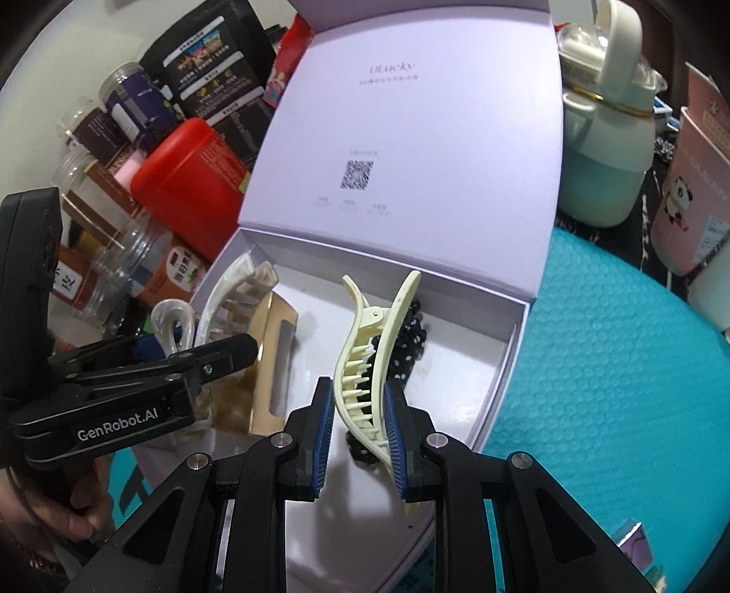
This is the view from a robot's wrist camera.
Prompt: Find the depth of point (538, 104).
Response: 9.4cm.

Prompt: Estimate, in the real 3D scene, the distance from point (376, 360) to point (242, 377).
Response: 10.0cm.

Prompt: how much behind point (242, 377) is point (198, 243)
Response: 7.5cm.

